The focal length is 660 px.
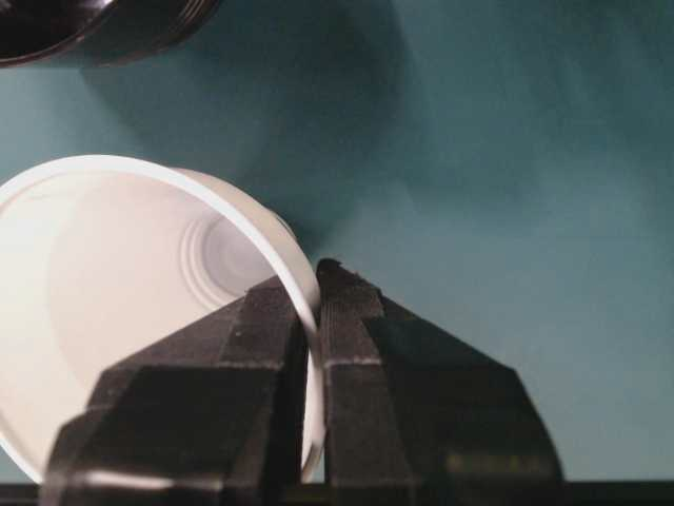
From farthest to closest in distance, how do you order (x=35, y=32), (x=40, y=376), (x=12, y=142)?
(x=12, y=142)
(x=35, y=32)
(x=40, y=376)

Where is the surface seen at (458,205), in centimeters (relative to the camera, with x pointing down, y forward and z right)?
(-2.3, 19.1, 3.1)

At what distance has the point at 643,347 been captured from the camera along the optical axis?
19.8cm

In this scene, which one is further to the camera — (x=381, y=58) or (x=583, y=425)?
(x=583, y=425)

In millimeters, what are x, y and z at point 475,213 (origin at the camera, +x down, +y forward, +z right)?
(-20, 191, 36)

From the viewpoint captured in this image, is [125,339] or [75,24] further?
[75,24]

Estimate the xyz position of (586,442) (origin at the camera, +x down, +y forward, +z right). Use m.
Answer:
(0.050, 0.208, 0.075)

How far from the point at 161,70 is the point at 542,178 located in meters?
0.11

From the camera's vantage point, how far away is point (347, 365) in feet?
0.25

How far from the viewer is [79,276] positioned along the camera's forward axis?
0.14m

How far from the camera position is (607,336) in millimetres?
198

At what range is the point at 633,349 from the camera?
0.652ft

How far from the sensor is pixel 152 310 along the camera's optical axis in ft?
0.51

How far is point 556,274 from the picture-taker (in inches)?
7.64

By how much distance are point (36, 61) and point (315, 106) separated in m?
0.08

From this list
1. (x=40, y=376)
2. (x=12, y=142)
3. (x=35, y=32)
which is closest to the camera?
(x=40, y=376)

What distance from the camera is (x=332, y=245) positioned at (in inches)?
7.75

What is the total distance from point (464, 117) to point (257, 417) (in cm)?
14.2

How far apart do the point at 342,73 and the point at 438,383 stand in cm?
13.5

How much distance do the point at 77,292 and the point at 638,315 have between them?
15.5 cm

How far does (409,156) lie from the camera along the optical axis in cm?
18.8

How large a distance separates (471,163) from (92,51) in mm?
103

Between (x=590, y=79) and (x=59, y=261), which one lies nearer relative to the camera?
(x=59, y=261)
